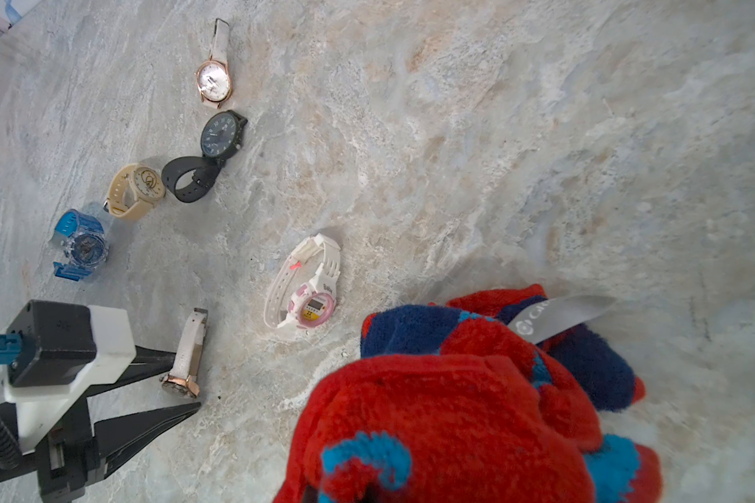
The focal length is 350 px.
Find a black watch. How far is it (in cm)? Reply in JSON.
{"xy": [223, 131], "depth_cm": 30.4}
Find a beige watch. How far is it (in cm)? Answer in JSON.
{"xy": [138, 181], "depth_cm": 32.5}
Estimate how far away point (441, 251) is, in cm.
21.7
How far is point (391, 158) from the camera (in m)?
0.239
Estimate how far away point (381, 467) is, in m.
0.072
